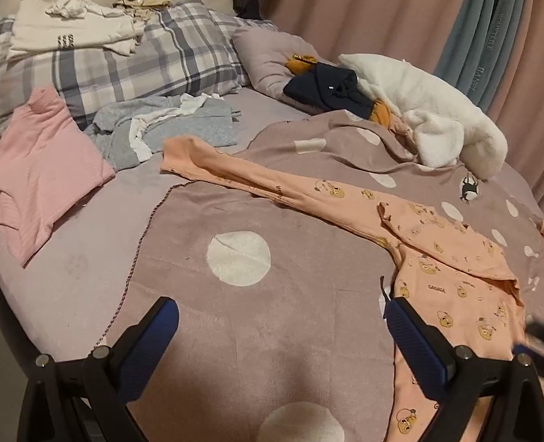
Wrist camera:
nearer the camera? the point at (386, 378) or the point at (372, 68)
The point at (386, 378)
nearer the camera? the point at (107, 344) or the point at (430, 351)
The point at (430, 351)
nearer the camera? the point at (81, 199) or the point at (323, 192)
The point at (81, 199)
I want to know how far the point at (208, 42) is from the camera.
50.0 centimetres
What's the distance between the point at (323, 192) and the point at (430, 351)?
32.4 centimetres
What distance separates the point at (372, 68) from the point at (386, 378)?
77.0 centimetres
